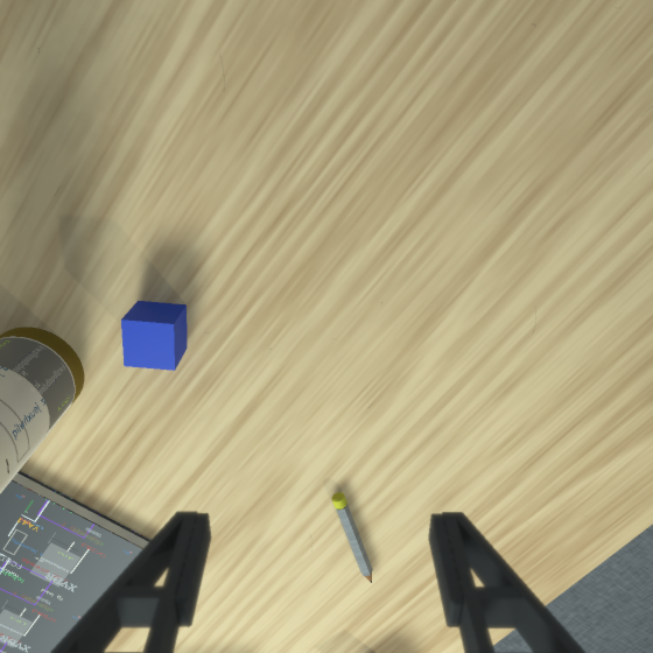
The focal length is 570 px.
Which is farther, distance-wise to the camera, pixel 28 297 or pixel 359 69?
pixel 28 297

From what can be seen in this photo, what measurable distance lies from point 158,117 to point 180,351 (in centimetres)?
13.7

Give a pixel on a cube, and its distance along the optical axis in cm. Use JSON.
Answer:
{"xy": [154, 335], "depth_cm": 33.6}

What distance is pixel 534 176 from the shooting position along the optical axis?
325 mm

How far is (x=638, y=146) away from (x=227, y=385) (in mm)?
285

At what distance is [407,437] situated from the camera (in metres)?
0.398

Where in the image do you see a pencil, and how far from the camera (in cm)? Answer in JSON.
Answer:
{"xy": [352, 534], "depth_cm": 42.3}

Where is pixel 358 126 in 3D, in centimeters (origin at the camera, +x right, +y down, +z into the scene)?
(1.8, -11.1, 31.6)

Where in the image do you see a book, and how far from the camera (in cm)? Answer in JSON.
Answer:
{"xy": [54, 562], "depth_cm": 43.7}

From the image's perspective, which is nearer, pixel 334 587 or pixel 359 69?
pixel 359 69

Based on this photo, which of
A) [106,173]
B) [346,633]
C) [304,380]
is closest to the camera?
[106,173]

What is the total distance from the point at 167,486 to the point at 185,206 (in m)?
0.209

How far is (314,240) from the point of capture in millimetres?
343

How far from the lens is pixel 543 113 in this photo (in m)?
0.312

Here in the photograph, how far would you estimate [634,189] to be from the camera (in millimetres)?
327

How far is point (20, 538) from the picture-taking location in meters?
0.427

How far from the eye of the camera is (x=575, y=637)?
60.57 inches

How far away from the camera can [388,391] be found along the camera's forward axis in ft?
1.259

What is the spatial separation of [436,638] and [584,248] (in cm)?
34.3

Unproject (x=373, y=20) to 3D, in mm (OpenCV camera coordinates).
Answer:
(24, -158, 295)
